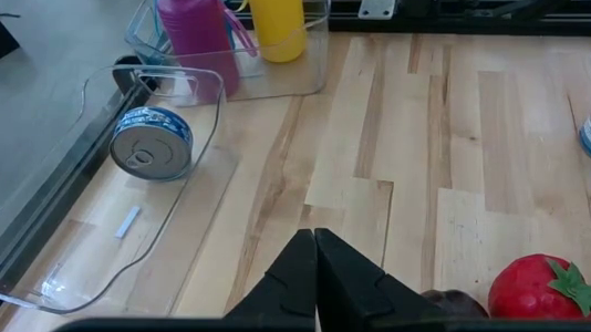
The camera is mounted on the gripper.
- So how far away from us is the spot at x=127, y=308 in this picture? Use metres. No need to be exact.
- 0.33 m
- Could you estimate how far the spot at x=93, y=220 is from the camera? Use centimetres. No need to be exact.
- 39 cm
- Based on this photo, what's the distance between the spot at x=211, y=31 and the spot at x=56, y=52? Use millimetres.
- 2572 mm
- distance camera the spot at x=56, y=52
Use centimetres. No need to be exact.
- 240 cm
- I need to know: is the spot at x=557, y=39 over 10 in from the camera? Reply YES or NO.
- YES
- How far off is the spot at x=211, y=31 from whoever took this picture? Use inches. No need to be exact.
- 17 in
